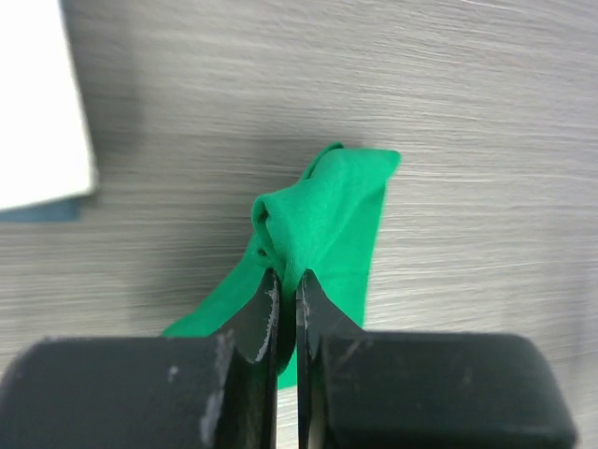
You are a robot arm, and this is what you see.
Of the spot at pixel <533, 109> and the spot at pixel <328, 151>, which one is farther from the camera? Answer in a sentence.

As for the spot at pixel <328, 151> and the spot at pixel <533, 109>, the farther away is the spot at pixel <533, 109>.

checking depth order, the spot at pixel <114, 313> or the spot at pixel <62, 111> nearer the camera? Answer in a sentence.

Between the spot at pixel <62, 111> and the spot at pixel <114, 313>, the nearer to the camera turns out to be the spot at pixel <62, 111>.

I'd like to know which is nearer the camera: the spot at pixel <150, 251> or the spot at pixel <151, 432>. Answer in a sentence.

Looking at the spot at pixel <150, 251> and the spot at pixel <151, 432>, what sits nearer the lens is the spot at pixel <151, 432>.

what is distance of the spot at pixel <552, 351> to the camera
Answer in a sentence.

The z-distance from the camera to the spot at pixel <552, 351> is 434 millimetres.

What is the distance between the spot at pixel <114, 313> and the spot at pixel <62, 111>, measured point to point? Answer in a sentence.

The distance from the spot at pixel <114, 313> to the spot at pixel <62, 111> is 155 millimetres.

